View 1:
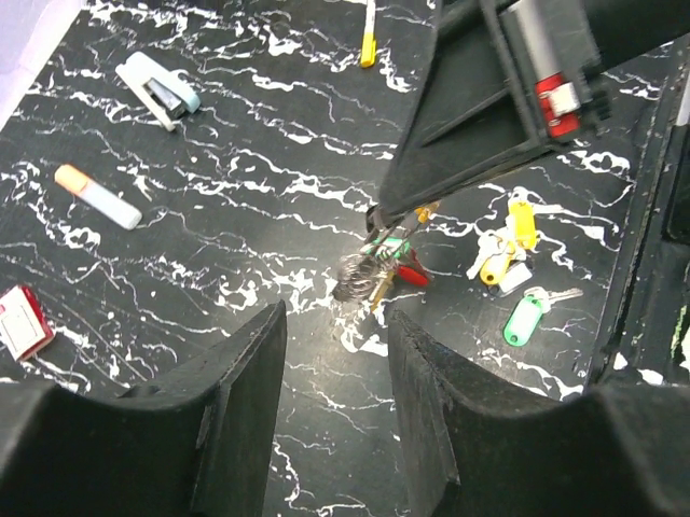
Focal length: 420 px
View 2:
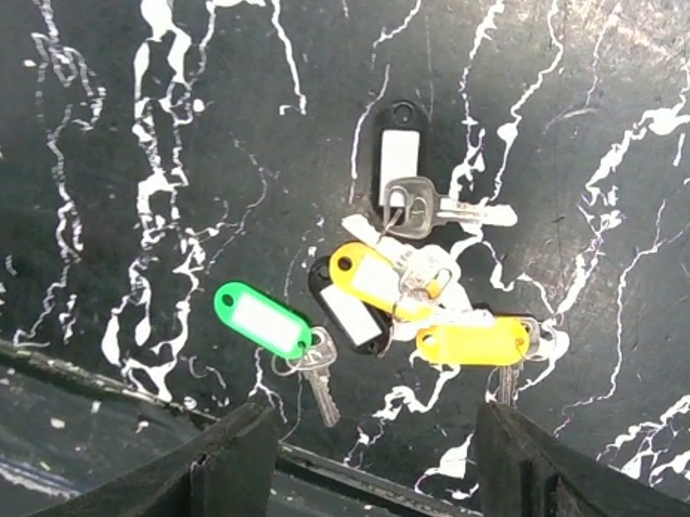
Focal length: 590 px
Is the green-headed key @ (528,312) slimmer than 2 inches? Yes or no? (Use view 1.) yes
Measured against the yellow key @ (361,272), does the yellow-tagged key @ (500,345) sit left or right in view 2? right
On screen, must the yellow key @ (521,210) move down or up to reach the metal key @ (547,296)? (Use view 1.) down
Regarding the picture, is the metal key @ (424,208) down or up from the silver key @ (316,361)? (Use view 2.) up
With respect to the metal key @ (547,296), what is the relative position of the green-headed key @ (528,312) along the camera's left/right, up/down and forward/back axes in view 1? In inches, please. left: 0.8 inches, then down: 0.6 inches, then back: 0.2 inches
